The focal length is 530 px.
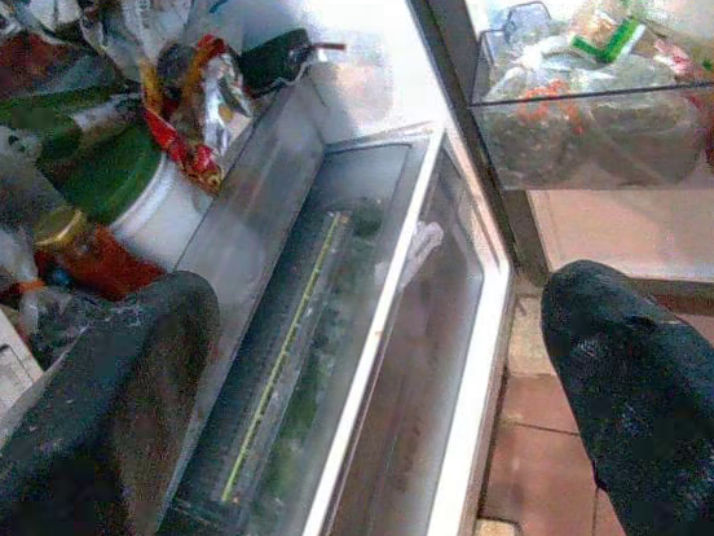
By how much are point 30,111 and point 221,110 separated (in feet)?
0.458

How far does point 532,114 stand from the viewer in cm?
34.3

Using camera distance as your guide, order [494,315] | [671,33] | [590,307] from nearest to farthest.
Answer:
[590,307] → [671,33] → [494,315]

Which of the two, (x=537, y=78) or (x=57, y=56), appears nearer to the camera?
(x=537, y=78)

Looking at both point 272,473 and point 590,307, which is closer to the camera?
point 590,307

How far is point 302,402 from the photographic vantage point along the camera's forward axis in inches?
17.32

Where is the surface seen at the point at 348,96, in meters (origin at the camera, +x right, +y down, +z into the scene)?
(-0.009, -0.173, 0.532)

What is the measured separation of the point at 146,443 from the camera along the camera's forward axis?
69mm

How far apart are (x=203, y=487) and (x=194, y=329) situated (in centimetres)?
37.6

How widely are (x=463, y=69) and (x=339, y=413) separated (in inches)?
12.05

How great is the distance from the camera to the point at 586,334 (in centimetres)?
8.3

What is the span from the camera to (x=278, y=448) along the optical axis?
42.1 centimetres

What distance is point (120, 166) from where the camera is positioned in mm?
404

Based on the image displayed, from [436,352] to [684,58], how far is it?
36.9 cm

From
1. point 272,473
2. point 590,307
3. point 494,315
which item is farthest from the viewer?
point 494,315

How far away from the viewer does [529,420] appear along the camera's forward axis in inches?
28.25

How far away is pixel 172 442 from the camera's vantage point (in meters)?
0.082

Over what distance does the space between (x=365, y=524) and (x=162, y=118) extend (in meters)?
0.382

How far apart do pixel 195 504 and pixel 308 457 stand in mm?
97

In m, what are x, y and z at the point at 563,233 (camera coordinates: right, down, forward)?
(0.246, -0.041, 0.633)

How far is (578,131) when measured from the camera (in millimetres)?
340

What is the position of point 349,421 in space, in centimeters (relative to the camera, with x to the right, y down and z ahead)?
(-0.6, 11.8, 40.3)
